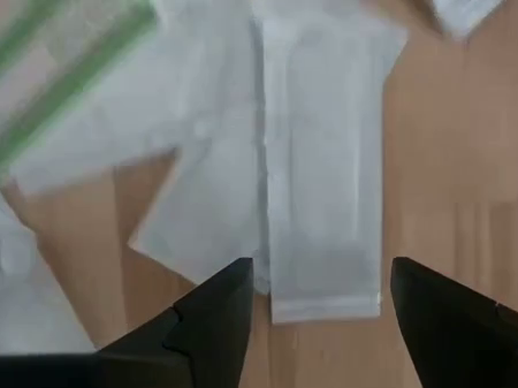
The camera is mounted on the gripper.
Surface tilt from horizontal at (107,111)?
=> 0°.
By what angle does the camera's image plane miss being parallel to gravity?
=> 86°.
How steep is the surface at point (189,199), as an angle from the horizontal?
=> 1°.
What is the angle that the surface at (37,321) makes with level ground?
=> 1°.
